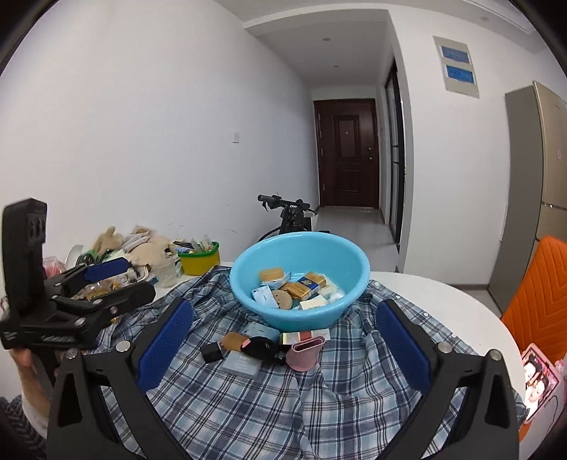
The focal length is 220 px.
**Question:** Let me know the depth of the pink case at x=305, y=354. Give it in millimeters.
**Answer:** Its depth is about 298 mm.

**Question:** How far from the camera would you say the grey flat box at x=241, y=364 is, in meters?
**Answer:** Depth: 0.311 m.

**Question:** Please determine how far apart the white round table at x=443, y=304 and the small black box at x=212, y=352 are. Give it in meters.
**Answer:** Looks like 0.526 m.

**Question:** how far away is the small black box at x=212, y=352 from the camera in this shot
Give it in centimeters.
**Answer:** Roughly 32.7 cm.

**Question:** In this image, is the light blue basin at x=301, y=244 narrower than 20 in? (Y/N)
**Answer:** Y.

